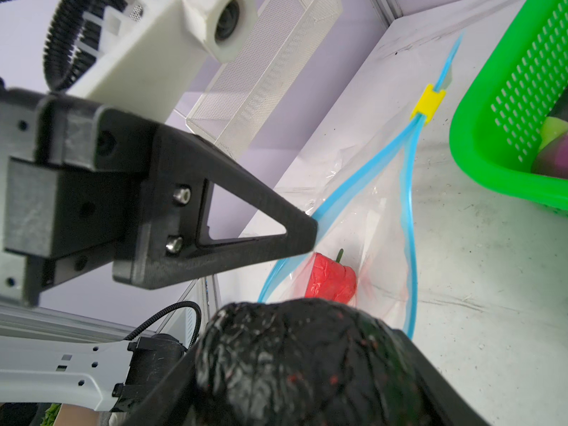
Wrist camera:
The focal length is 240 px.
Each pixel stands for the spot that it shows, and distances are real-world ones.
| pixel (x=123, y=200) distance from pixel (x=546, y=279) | 28.8 cm. |
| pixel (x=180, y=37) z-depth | 10.7 cm. |
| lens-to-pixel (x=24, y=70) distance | 40.1 cm. |
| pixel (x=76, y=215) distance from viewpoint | 8.6 cm. |
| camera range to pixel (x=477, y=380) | 18.4 cm. |
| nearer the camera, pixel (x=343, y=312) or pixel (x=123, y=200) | Pixel (x=343, y=312). |
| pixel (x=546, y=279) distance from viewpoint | 17.6 cm. |
